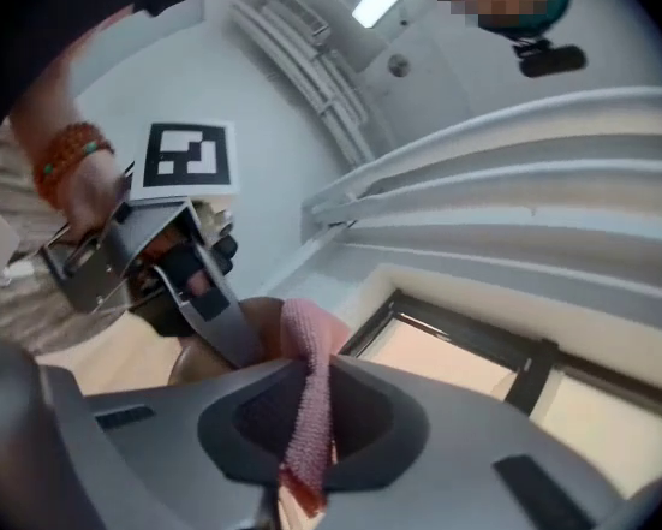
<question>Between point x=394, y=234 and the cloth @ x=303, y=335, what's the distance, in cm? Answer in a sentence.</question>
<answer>The estimated distance from the cloth @ x=303, y=335 to point x=394, y=234 is 126.2 centimeters.</answer>
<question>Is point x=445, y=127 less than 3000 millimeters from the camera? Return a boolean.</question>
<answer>True</answer>
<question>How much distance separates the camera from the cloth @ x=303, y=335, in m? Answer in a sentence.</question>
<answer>The depth of the cloth @ x=303, y=335 is 0.106 meters.</answer>
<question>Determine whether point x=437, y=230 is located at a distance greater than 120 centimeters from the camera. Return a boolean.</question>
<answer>False</answer>
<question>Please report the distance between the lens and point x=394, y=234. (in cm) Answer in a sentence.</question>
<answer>The depth of point x=394, y=234 is 124.9 centimeters.</answer>
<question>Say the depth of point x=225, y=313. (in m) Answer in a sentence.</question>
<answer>Seen from the camera, point x=225, y=313 lies at a depth of 0.107 meters.</answer>
